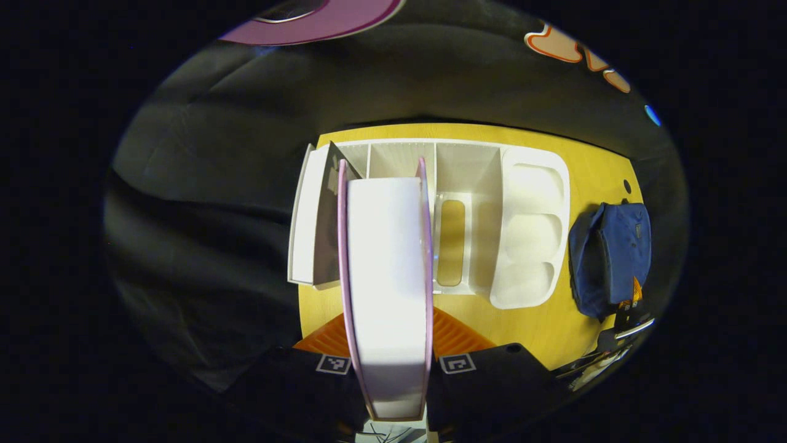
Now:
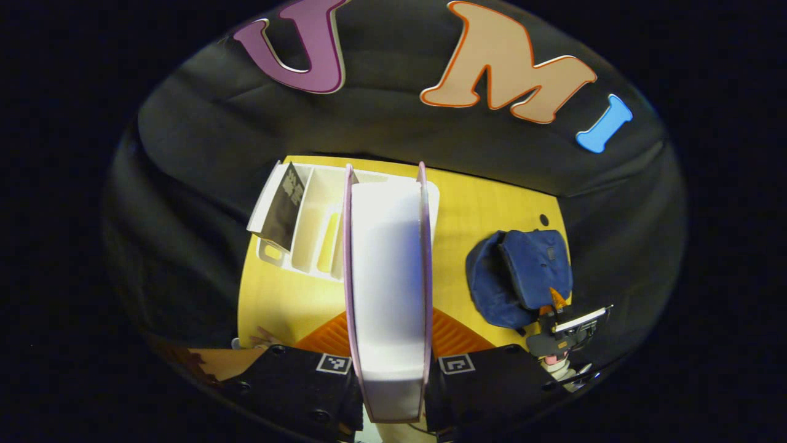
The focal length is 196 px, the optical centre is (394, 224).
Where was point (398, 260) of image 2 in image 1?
moved
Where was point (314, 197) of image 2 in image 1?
hidden
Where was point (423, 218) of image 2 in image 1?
moved
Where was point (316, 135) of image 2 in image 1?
[356, 99]
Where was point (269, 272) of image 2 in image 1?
[335, 290]
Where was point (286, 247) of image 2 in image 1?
hidden
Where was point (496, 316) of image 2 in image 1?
[590, 305]
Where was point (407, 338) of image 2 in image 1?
moved
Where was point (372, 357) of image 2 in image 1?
on the gripper
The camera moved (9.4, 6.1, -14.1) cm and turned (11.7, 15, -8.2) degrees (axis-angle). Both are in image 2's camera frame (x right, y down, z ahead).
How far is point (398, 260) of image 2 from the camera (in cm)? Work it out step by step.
In image 1: it moved, so can't triangulate
Estimated depth ≈ 8.5 cm
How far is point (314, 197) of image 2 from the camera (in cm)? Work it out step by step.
In image 1: hidden, so can't triangulate
Estimated depth ≈ 42.3 cm
